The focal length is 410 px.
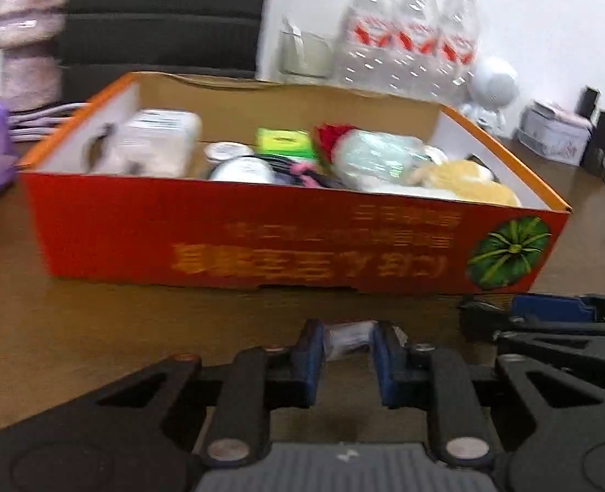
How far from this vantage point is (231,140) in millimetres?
400

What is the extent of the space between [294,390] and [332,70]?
0.516m

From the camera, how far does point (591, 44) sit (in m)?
0.520

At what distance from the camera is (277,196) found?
19.3cm

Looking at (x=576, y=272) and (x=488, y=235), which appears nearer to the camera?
(x=488, y=235)

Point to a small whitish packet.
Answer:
(349,338)

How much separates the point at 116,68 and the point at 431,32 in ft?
1.343

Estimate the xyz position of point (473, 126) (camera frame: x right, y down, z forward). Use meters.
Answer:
(0.158, -0.112, 0.346)

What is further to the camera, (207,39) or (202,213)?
(207,39)

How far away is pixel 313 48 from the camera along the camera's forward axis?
521 mm

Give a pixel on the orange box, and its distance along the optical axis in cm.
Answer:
(297, 247), 21.4 cm

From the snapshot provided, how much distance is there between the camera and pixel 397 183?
0.930 ft

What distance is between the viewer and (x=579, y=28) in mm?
506

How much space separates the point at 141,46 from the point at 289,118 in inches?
8.15

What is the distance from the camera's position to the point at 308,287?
9.58 inches

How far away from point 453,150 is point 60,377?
377mm

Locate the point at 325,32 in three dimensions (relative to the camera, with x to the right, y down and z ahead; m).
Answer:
(0.027, -0.304, 0.526)

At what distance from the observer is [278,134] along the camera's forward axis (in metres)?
0.390

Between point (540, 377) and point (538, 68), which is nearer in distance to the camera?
point (540, 377)
